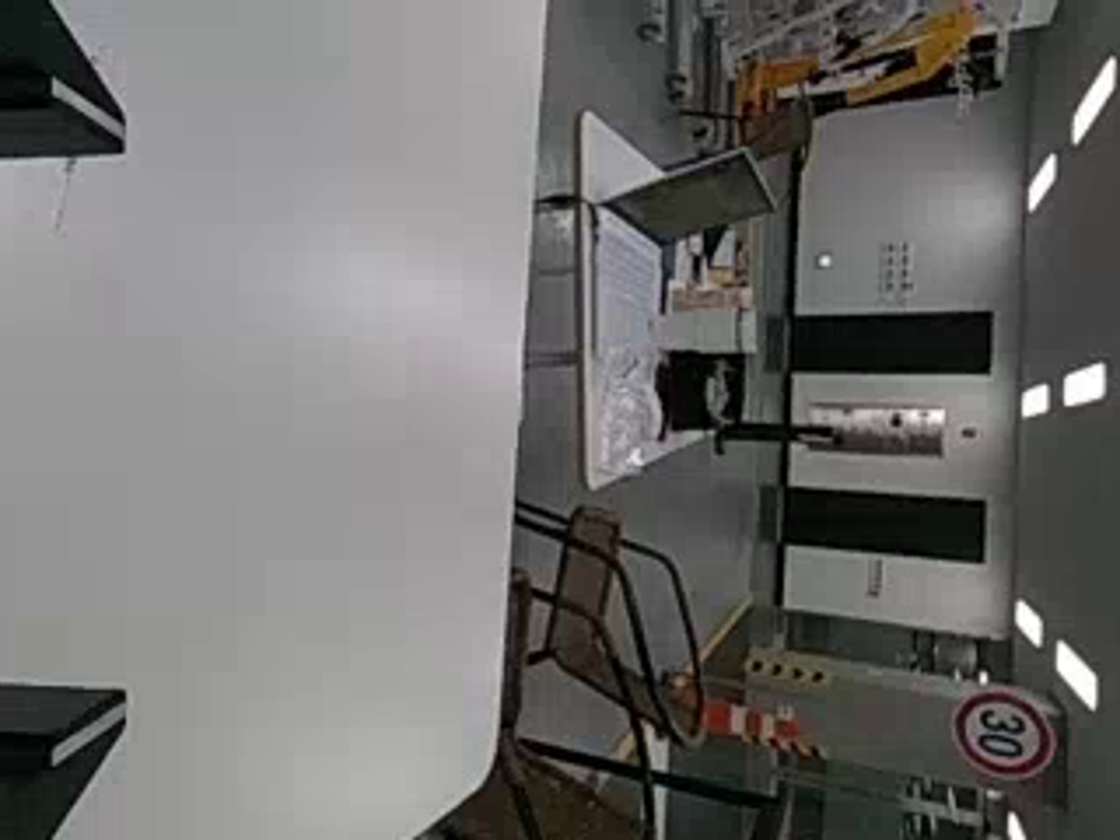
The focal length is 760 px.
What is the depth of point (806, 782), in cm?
953.5
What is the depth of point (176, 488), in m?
0.381
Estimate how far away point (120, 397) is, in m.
0.351
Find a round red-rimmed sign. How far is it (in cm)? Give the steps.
Pixel: (1002, 729)
Edge pixels: (975, 765), (1032, 708)
Apparent span = √((1032 - 975)² + (765 - 708)²) = 81 px
Actual span ≈ 42.5 cm
Distance from the camera = focal length × actual span / apparent span = 760 × 42.5 / 81 = 398.8 cm
